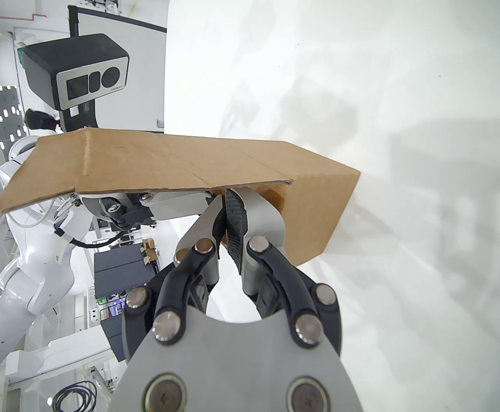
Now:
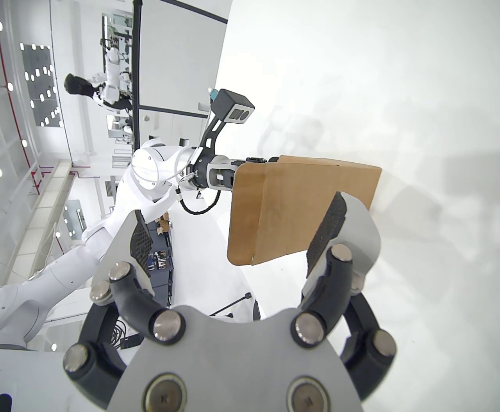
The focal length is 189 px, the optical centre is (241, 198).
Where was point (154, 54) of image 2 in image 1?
hidden
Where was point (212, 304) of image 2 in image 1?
hidden
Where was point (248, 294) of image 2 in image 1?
hidden
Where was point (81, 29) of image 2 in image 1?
hidden
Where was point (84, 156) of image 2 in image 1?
hidden
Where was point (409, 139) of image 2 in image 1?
[394, 100]
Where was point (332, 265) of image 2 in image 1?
on the gripper
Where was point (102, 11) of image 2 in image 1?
hidden
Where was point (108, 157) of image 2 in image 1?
hidden
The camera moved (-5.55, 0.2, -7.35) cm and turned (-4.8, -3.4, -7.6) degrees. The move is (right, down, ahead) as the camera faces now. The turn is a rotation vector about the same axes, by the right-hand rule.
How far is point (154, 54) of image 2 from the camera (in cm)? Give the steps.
Match in image 1: hidden, so can't triangulate
Depth ≈ 62.3 cm
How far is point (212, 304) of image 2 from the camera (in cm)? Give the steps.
Match in image 1: hidden, so can't triangulate
Depth ≈ 280.8 cm
